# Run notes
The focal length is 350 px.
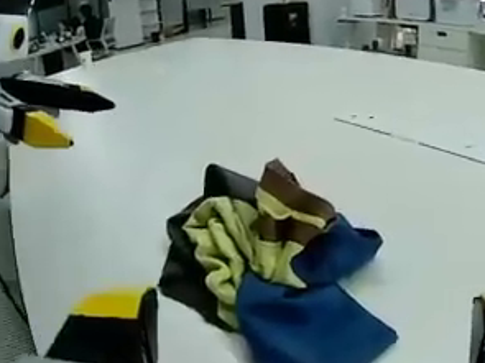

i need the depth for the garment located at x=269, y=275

about 25.8 cm

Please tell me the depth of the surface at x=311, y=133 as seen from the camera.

about 57.4 cm

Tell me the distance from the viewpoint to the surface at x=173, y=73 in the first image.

about 114.3 cm

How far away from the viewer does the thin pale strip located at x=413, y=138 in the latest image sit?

about 50.5 cm

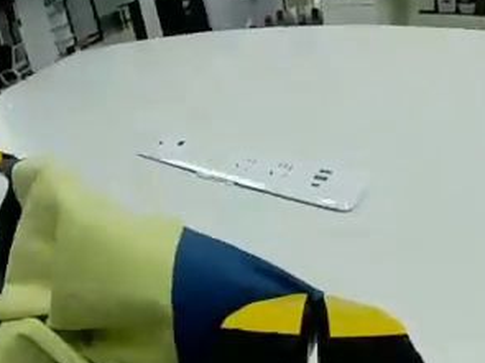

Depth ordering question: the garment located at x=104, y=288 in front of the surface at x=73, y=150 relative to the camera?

yes

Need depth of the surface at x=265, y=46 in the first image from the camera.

about 143.9 cm

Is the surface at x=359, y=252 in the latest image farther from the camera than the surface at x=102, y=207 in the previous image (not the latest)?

no

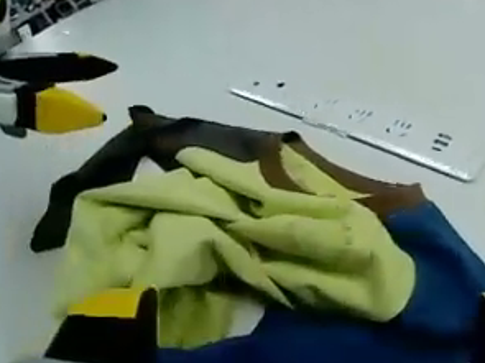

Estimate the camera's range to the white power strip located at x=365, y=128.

about 30.3 cm

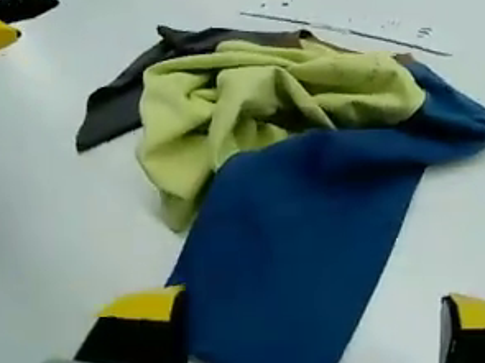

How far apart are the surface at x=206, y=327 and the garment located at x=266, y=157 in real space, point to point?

about 10.0 cm

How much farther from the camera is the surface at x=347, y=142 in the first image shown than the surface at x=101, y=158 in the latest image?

22.3 cm

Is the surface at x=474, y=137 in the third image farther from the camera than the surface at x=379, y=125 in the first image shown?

no

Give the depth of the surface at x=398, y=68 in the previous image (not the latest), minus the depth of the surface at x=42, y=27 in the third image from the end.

-464.1 cm

